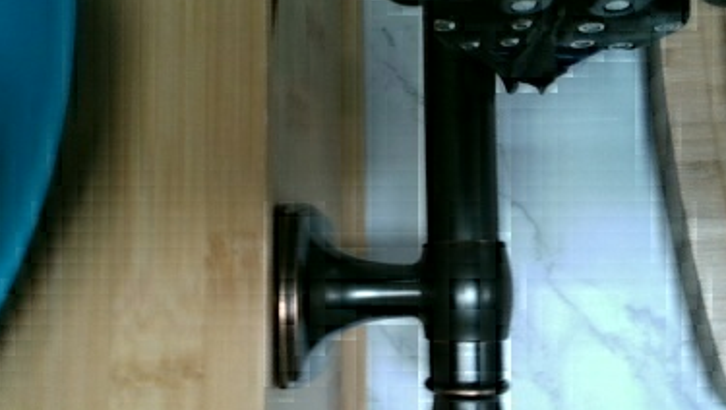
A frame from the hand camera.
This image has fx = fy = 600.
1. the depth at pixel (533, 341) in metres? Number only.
0.224
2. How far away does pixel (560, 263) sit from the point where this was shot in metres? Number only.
0.221
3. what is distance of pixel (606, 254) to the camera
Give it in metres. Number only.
0.218
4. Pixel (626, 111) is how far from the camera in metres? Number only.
0.218
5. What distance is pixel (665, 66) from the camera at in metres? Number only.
0.214
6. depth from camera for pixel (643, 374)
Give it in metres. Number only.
0.216
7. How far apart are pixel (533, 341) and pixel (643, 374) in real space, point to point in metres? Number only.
0.040
